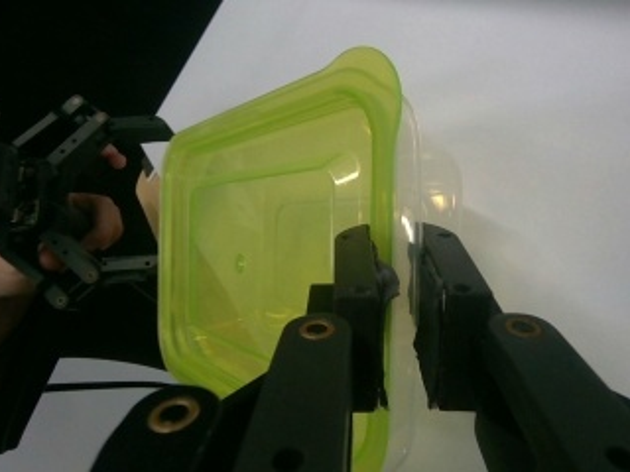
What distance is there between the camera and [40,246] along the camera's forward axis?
29.5cm

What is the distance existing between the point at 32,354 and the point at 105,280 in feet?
0.701

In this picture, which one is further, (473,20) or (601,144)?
(473,20)

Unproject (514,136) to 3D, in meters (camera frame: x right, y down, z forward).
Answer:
(0.079, -0.039, 0.161)

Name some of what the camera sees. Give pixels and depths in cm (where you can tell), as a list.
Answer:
- white table (629, 148): 12.9 cm
- translucent lime-green plastic tub (268, 236)

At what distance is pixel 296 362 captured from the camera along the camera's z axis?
2.50 inches

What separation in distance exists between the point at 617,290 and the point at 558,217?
31mm

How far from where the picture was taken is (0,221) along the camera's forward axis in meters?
0.283

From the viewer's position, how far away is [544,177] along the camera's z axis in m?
0.147

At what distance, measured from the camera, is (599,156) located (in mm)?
135

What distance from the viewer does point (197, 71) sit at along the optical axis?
1.444 ft

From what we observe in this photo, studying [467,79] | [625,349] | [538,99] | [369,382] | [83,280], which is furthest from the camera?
[83,280]

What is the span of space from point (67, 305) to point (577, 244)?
0.947 ft

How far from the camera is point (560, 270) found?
0.133 metres

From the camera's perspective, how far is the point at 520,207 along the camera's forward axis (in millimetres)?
150

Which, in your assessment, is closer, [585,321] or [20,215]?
[585,321]

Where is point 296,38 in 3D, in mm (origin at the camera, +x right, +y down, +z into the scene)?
(-13, -146, 317)

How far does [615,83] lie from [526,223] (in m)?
0.057
